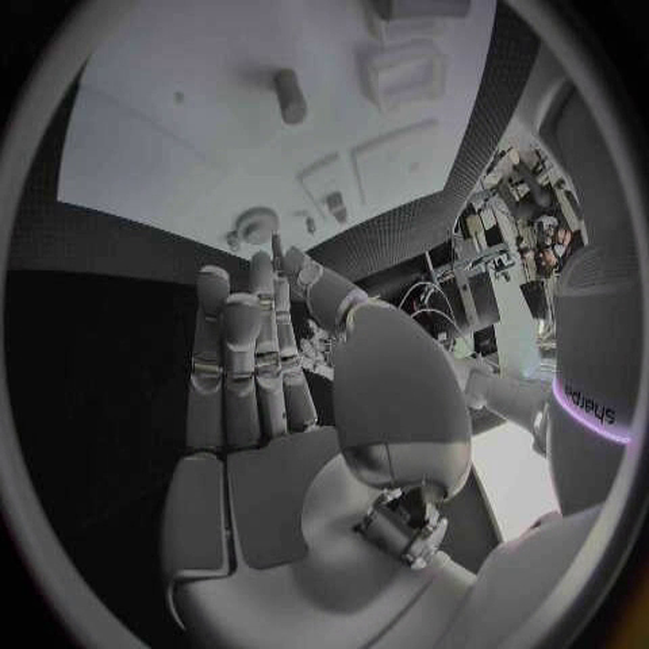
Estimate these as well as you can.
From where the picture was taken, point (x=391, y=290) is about 153 centimeters away.
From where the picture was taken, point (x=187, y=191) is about 14 centimeters away.
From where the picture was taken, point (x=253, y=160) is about 15 centimeters away.
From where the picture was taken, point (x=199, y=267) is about 29 centimeters away.
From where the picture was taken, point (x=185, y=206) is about 16 centimeters away.
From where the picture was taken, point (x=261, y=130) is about 12 centimeters away.
